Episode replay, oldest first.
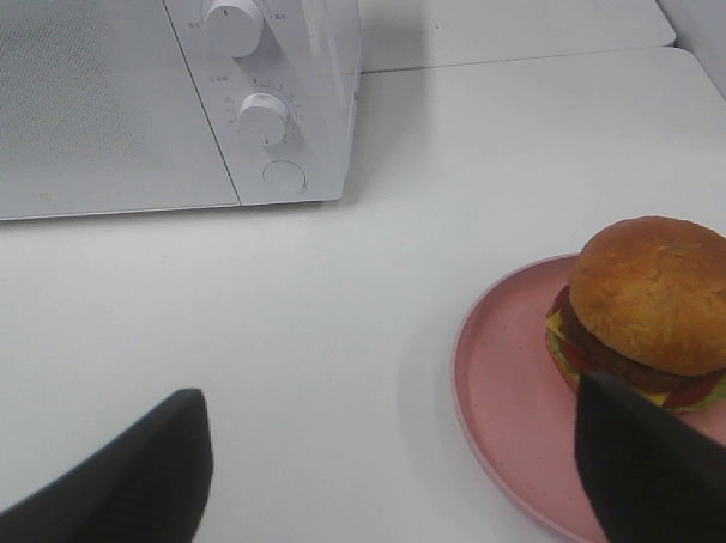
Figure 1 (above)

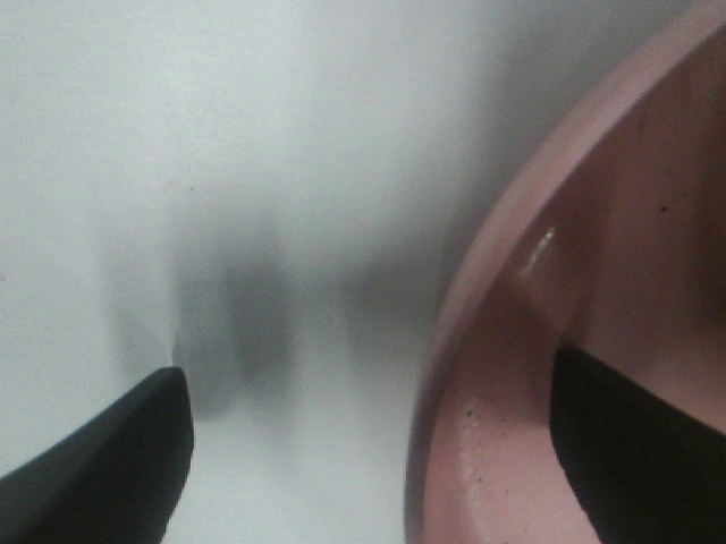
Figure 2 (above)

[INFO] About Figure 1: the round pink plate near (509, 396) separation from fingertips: 28.8 cm.
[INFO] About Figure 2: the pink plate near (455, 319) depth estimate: 11.3 cm.
